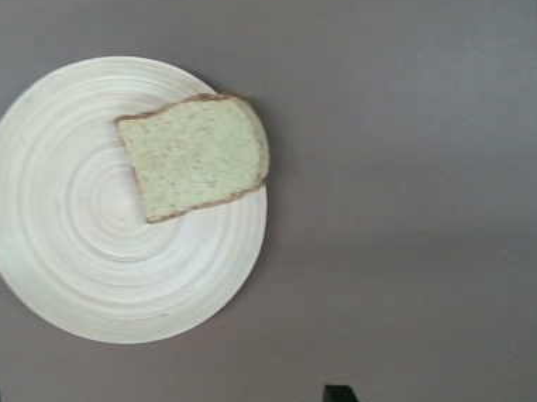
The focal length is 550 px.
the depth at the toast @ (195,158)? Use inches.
approx. 22 inches
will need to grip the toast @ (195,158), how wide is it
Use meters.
approx. 0.14 meters
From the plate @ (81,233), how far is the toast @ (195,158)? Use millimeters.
approx. 155 millimeters
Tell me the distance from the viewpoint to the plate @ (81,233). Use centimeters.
approx. 60 centimeters
